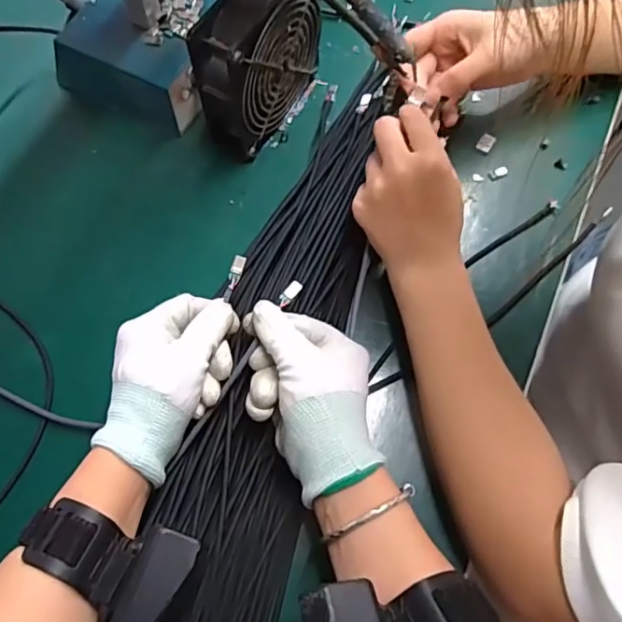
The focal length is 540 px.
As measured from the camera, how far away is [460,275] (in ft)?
1.235

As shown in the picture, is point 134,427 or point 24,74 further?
point 24,74

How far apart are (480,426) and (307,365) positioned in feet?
0.367

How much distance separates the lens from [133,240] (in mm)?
450

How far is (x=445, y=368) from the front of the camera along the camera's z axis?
0.357 meters

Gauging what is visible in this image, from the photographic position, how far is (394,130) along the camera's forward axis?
373 mm

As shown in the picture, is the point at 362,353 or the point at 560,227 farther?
the point at 560,227

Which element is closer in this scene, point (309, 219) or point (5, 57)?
point (309, 219)

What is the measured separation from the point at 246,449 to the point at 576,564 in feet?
0.647

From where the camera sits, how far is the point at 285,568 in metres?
0.357

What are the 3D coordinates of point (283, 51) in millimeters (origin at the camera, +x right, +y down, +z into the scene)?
(-22, -203, 418)

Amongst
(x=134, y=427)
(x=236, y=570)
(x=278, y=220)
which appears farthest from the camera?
(x=278, y=220)

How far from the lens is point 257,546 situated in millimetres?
355

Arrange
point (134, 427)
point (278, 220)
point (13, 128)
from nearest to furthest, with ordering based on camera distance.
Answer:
point (134, 427) < point (278, 220) < point (13, 128)

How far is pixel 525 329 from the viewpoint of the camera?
0.418m

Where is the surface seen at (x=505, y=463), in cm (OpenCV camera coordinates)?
(11.3, 8.9, 32.7)

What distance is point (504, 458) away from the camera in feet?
1.079

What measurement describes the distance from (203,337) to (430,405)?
0.153 metres

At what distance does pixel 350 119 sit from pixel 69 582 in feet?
1.250

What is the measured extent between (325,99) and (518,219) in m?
0.198

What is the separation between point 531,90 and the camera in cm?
49.7

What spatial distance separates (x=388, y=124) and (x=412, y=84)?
0.205ft

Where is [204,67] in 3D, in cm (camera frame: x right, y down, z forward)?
(-8.1, -18.3, 40.0)
